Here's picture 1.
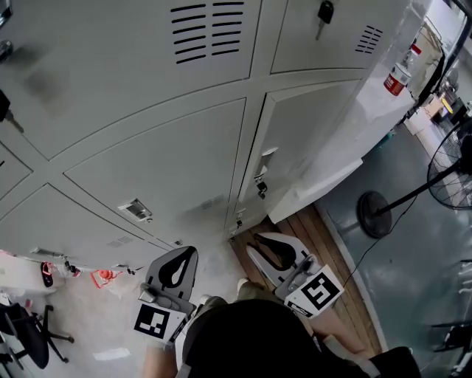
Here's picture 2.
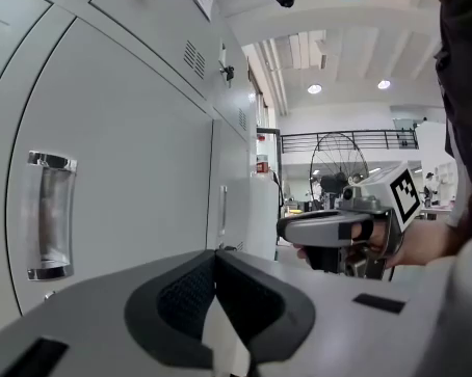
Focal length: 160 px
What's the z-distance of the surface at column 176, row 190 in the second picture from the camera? 23 cm
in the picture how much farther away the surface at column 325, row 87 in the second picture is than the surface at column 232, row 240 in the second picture 422 cm
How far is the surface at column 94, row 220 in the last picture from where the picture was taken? 11 cm
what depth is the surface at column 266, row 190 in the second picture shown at 64 cm
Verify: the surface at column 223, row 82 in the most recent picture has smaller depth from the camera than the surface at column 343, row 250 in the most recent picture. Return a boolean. False
